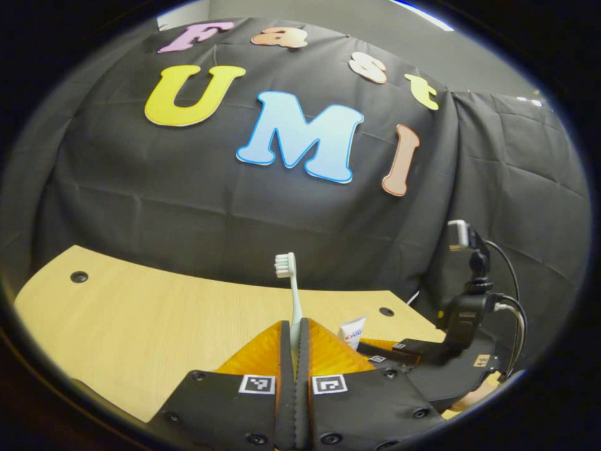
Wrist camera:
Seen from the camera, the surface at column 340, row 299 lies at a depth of 0.600 m.
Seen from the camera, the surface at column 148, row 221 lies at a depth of 0.533 m.
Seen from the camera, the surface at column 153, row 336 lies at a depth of 0.230 m.
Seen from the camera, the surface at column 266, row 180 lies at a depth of 0.633 m.
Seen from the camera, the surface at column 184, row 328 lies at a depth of 0.296 m.
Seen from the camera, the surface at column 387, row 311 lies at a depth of 0.564 m.
